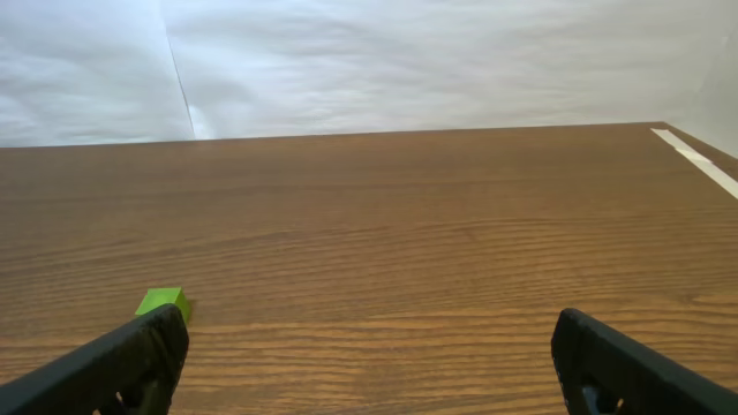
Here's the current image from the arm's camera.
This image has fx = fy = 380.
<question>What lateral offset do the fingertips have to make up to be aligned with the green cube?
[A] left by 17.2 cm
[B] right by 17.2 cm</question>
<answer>A</answer>
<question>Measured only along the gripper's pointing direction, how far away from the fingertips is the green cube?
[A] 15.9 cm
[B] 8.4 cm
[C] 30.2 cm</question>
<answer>A</answer>
